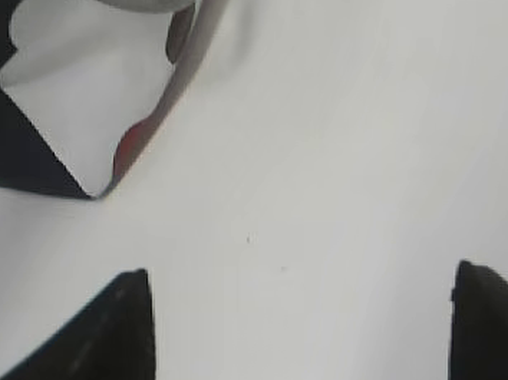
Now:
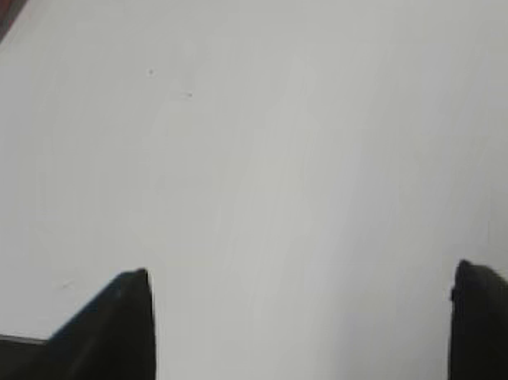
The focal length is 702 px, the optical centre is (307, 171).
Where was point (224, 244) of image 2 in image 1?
out of view
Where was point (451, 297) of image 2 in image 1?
on the gripper
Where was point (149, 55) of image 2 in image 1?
[248, 225]
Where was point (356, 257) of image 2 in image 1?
out of view
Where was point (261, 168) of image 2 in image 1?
[343, 363]
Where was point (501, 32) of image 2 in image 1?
out of view
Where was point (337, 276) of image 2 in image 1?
out of view
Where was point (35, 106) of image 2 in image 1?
[136, 264]
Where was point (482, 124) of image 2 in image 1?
out of view
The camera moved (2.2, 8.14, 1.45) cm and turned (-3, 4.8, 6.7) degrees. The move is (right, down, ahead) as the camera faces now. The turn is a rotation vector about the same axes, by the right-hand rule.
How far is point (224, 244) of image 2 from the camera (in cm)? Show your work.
Match in image 1: out of view, so can't triangulate
Depth by eye ≈ 34.3 cm
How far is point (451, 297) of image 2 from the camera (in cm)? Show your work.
Match in image 1: it moves with the camera, so can't triangulate
Depth by eye ≈ 31.8 cm
